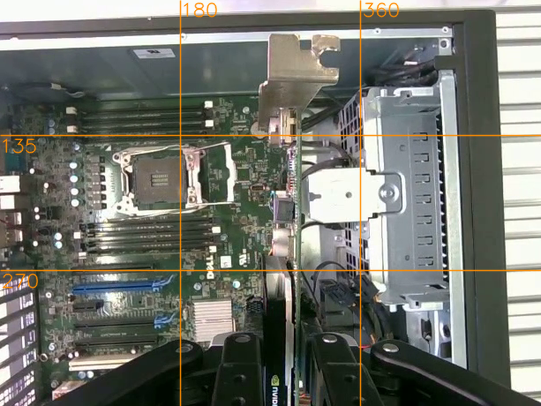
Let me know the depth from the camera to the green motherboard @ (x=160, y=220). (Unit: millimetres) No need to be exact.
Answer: Approx. 382 mm
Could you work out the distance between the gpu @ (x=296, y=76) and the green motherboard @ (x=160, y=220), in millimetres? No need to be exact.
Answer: Approx. 300 mm
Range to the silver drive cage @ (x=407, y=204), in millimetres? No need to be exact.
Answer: Approx. 317 mm
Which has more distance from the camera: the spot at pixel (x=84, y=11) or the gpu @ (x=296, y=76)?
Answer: The spot at pixel (x=84, y=11)
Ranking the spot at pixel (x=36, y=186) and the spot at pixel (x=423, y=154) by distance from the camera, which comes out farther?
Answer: The spot at pixel (x=36, y=186)
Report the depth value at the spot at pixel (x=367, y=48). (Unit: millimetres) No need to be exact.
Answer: Approx. 276 mm
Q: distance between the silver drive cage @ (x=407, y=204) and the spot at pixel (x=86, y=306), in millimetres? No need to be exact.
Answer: Approx. 349 mm
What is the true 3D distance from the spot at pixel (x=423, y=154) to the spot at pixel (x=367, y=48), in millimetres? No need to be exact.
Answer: Approx. 108 mm
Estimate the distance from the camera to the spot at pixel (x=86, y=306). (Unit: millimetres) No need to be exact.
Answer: Approx. 372 mm
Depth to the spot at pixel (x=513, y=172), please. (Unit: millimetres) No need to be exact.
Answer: Approx. 400 mm
